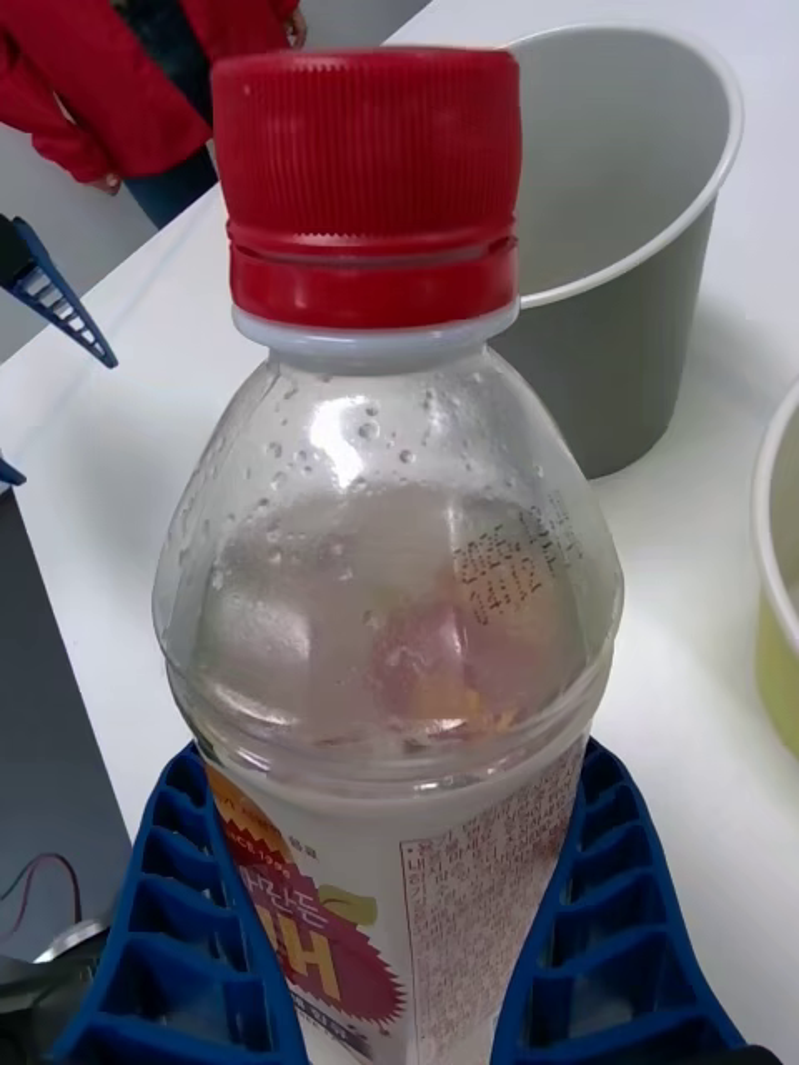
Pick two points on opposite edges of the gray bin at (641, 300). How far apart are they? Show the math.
Real span ≈ 27.0 cm
Edge pixels: (604, 475), (630, 28)
Apparent span = sqrt((630 - 604)^2 + (475 - 28)^2) = 448 px
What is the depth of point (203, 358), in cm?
70.9
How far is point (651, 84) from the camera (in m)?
0.363
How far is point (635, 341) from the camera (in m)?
0.345
